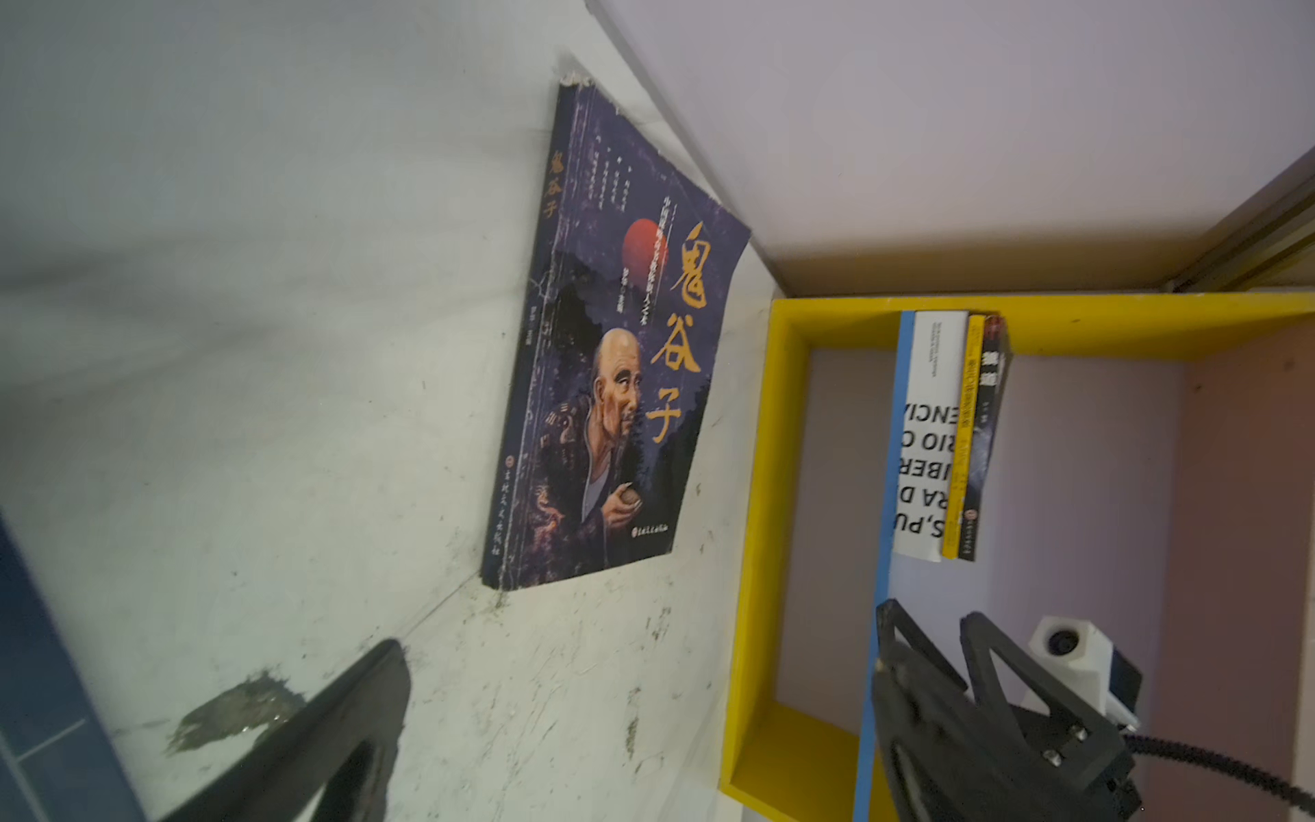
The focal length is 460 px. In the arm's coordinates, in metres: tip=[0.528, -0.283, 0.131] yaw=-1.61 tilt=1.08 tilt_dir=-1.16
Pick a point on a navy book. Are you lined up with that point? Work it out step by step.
Navy book: at (637, 244)
Going straight down, the gripper lands at: (348, 562)
Gap right in the picture ≈ 0.137 m
Gap up in the picture ≈ 0.119 m
Picture right, in the arm's axes = (cos(yaw), sin(yaw)) = (cos(-1.61), sin(-1.61)) = (-0.039, -0.999)
Picture up, in the arm's axes = (-sin(yaw), cos(yaw)) = (0.999, -0.039)
Move = gap right × picture right + gap up × picture up = 0.137 × (-0.039, -0.999) + 0.119 × (0.999, -0.039) = (0.114, -0.142) m
Goal = tip + move = (0.528, -0.283) + (0.114, -0.142) = (0.642, -0.425) m
Distance to move = √(0.114² + (-0.142)²) = 0.182 m
Lined up (within 0.02 m)? 0.182 ≥ 0.02, so no
